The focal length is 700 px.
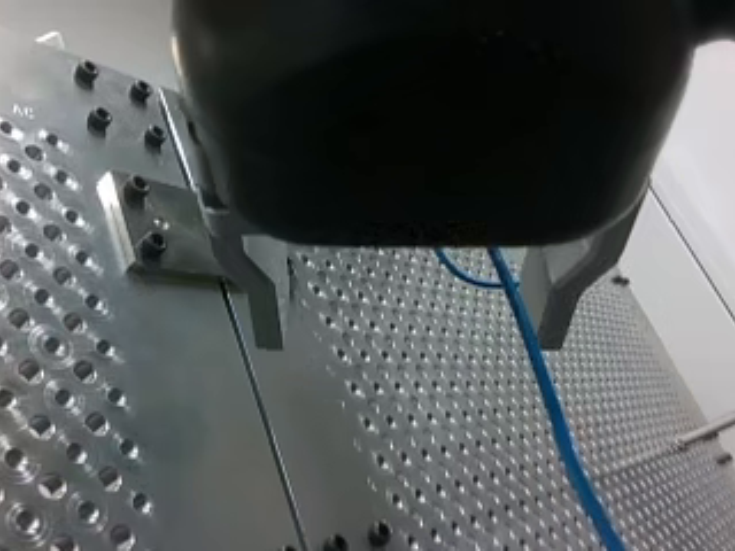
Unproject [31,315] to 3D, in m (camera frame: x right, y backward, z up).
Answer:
(-0.119, -0.246, -0.014)

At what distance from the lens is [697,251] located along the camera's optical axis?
126.2 centimetres

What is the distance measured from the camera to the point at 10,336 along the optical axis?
0.776 ft

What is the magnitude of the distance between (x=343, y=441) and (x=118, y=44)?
10.59 inches

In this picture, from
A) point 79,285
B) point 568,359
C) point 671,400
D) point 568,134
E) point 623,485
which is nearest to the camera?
point 568,134

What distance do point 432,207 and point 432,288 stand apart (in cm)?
41.3

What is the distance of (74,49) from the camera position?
0.38m

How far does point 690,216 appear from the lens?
4.186ft

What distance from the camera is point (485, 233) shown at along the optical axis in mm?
92

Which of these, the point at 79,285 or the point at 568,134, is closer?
the point at 568,134

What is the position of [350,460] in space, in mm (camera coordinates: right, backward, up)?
(-8, -332, -89)

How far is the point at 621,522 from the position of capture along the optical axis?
1.700 feet

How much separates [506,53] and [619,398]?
25.44 inches

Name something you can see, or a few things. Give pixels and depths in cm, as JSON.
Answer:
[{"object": "post", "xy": [724, 423], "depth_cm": 68.3}, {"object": "perforated bench", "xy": [3, 345], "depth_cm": 23.3}]

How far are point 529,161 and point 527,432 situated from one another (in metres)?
0.43

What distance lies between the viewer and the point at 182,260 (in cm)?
31.3

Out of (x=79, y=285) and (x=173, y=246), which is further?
(x=173, y=246)

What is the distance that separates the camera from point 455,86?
0.247 feet
